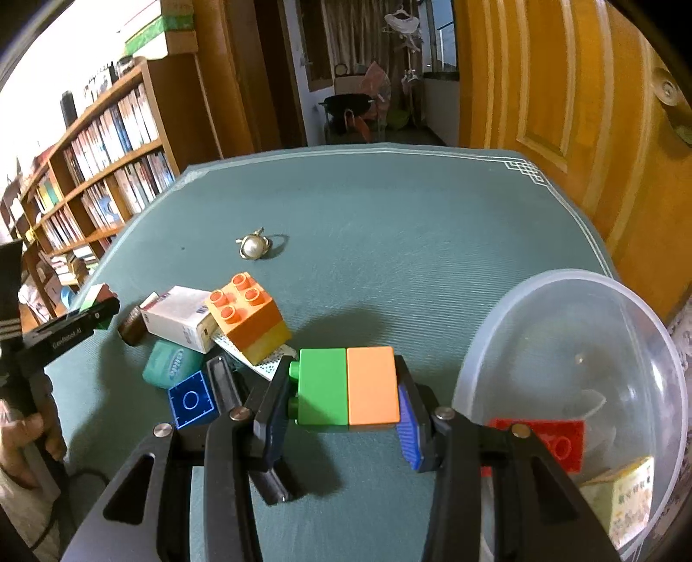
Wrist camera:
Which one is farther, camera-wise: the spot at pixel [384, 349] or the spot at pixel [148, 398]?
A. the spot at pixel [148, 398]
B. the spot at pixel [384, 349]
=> A.
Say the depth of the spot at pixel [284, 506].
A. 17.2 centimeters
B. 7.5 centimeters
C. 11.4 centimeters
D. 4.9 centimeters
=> C.
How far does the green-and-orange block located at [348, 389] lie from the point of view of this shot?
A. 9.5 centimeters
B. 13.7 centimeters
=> A.
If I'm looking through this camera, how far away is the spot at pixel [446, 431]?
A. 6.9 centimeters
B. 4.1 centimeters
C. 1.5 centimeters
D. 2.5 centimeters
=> A.
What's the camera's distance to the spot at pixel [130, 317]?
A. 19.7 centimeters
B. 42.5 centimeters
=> A.
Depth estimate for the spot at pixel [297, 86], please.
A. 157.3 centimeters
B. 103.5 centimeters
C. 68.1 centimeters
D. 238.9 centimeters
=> A.
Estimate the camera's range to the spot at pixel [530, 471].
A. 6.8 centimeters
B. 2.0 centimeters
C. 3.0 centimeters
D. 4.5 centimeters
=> D.
